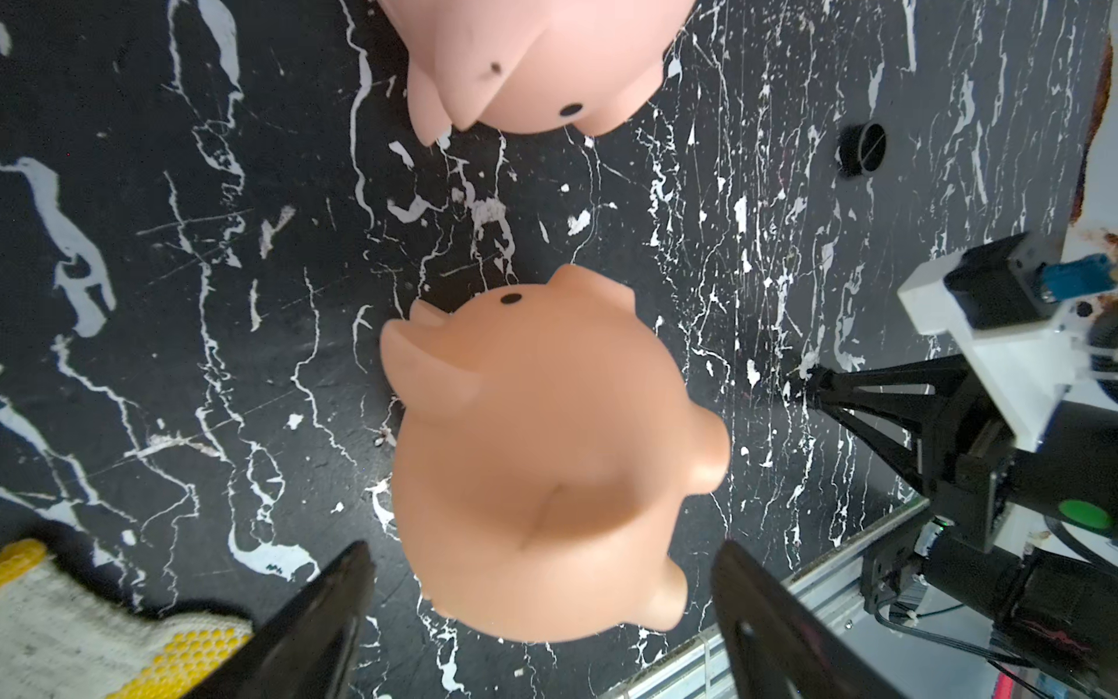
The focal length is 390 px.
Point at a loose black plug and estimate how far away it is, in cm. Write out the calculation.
Position in the image: (863, 147)
Edge pixels: (860, 123), (862, 174)
Size in the image = √((862 - 860)² + (174 - 123)²) = 51 px
Real size ≈ 3.3 cm
Distance from the camera = focal length · real size / size in the image = 390 · 3.3 / 51 = 25.2 cm
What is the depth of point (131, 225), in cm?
13.1
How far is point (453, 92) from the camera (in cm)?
9.2
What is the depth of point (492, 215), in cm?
17.8
